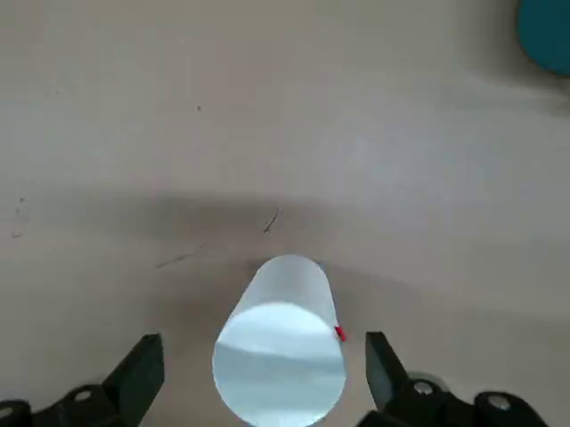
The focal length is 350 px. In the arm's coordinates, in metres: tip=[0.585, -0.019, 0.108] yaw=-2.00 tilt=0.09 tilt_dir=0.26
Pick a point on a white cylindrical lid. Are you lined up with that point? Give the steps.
White cylindrical lid: pixel (283, 355)
Spot straight below the gripper: (267, 335)
Gap right in the image ≈ 0.008 m
Gap up in the image ≈ -0.003 m
Image right, in the arm's axes = (cos(yaw), sin(yaw)) = (cos(-2.00), sin(-2.00)) = (-0.416, -0.909)
Image up, in the arm's axes = (-sin(yaw), cos(yaw)) = (0.909, -0.416)
Move = gap right * image right + gap up * image up = 0.008 * (-0.416, -0.909) + (-0.003) * (0.909, -0.416) = (-0.006, -0.006) m
New position = tip + move = (0.585, -0.019) + (-0.006, -0.006) = (0.579, -0.025) m
Distance to move = sqrt((-0.006)^2 + (-0.006)^2) = 0.008 m
Lined up (within 0.02 m)? 0.008 < 0.02, so yes
